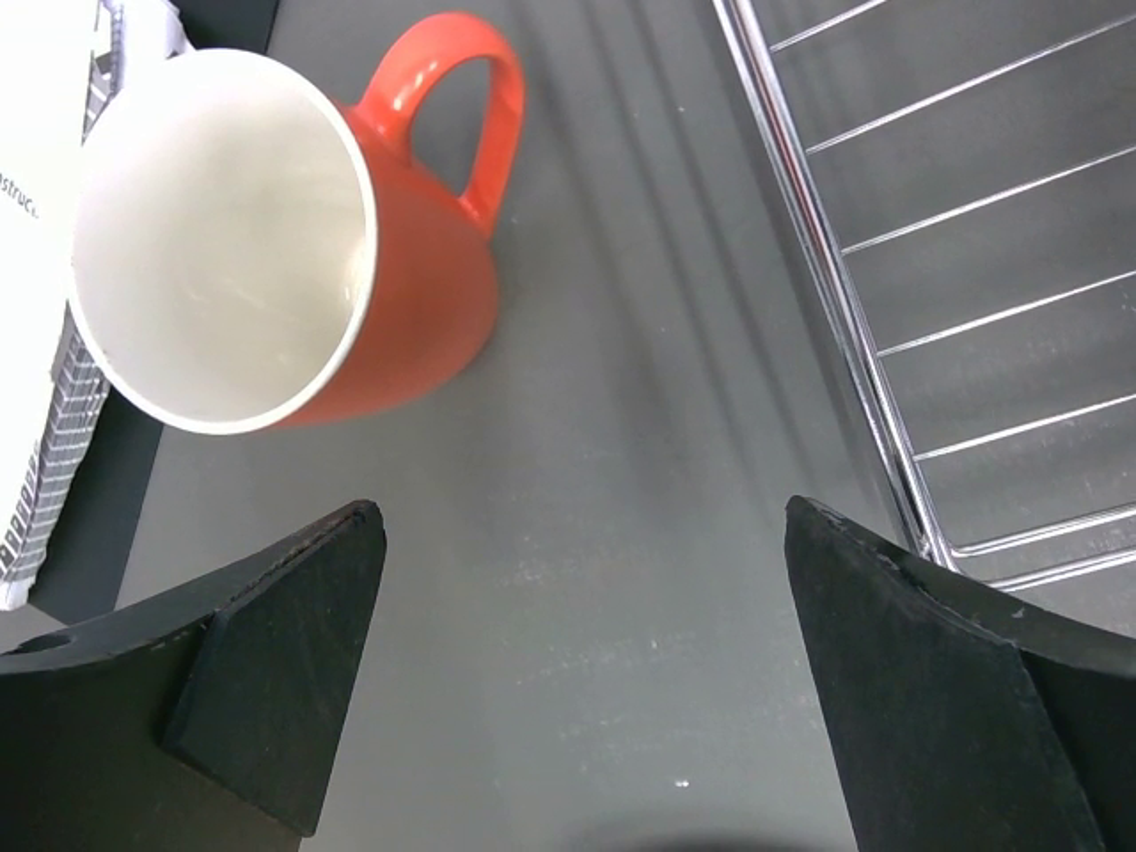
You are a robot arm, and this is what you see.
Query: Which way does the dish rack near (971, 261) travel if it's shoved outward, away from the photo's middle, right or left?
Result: Right
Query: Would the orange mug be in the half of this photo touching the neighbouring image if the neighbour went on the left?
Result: Yes
